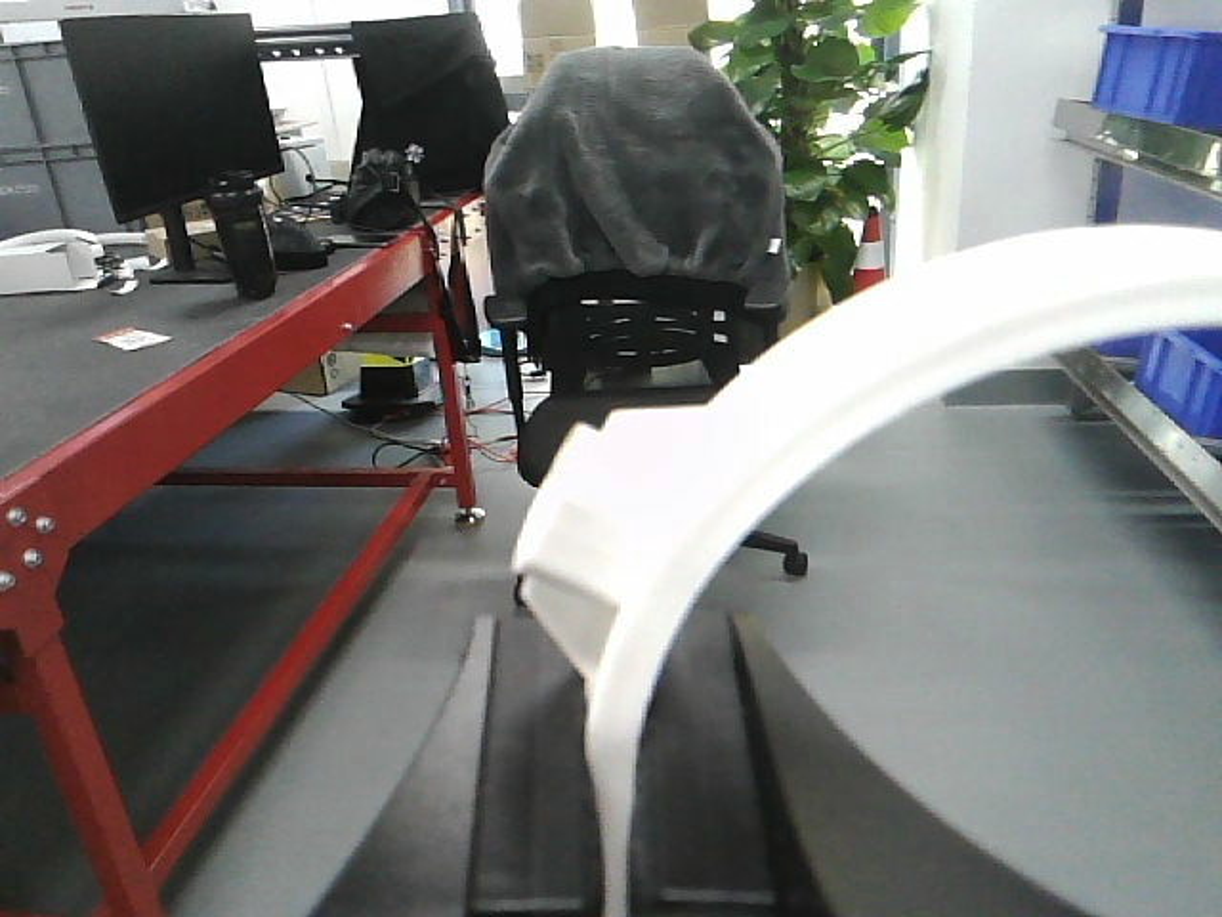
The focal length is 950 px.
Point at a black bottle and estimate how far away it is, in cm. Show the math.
Position in the image: (239, 230)
Edges: (227, 175), (267, 296)
Apparent size = √((267 - 227)² + (296 - 175)²) = 127 px
Physical size ≈ 20.1 cm
Depth = focal length · physical size / apparent size = 950 · 20.1 / 127 = 150.4 cm
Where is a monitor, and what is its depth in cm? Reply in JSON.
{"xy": [172, 86], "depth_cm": 160.1}
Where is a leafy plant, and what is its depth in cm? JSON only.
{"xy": [821, 77], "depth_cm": 261.6}
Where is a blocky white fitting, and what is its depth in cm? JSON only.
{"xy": [592, 535], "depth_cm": 8.9}
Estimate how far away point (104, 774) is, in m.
1.093
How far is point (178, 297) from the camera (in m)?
1.646
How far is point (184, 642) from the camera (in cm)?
198.6
